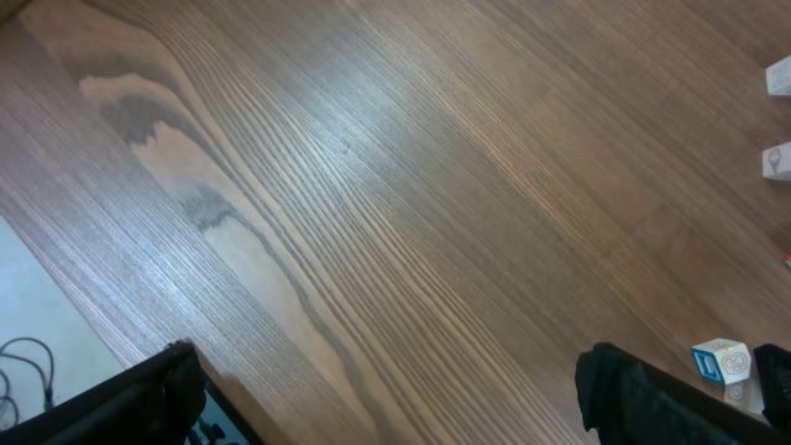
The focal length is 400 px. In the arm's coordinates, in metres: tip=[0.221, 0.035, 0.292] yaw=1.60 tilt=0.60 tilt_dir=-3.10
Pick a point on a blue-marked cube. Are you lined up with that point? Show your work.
Blue-marked cube: at (722, 362)
Where the gripper would land, going straight down: (396, 301)
Gap right in the picture ≈ 0.294 m
Gap up in the picture ≈ -0.050 m
Picture right, in the arm's axes = (cos(yaw), sin(yaw)) = (cos(1.60), sin(1.60)) = (-0.029, 1.000)
Picture up, in the arm's axes = (-sin(yaw), cos(yaw)) = (-1.000, -0.029)
Move = gap right · picture right + gap up · picture up = 0.294 · (-0.029, 1.000) + (-0.050) · (-1.000, -0.029) = (0.041, 0.295) m
Target = tip + move = (0.221, 0.035) + (0.041, 0.295) = (0.262, 0.330) m
Length of the move = √(0.041² + 0.295²) = 0.298 m
Lined up (within 0.02 m)? 0.298 ≥ 0.02, so no
